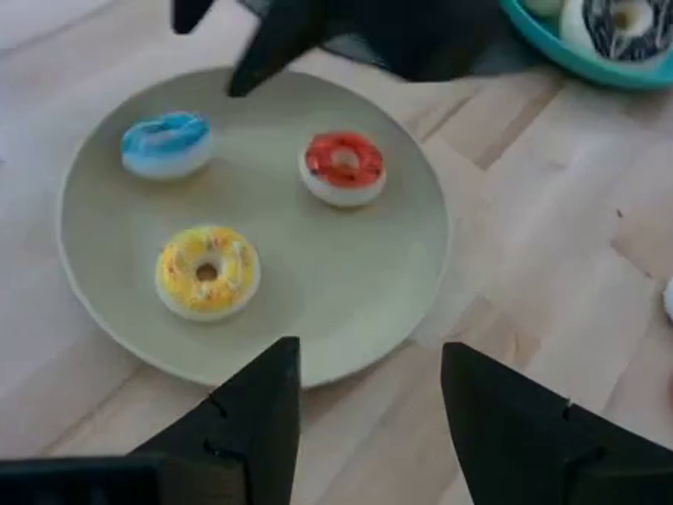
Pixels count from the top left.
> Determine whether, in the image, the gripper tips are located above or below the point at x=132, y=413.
above
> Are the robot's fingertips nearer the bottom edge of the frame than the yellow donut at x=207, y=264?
yes
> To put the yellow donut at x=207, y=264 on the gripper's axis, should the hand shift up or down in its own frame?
down
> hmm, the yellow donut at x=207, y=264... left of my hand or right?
left
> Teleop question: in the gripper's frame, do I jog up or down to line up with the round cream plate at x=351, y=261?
down
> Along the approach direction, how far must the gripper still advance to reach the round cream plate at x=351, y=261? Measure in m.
0.168
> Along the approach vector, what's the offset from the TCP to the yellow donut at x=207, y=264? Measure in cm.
14.4
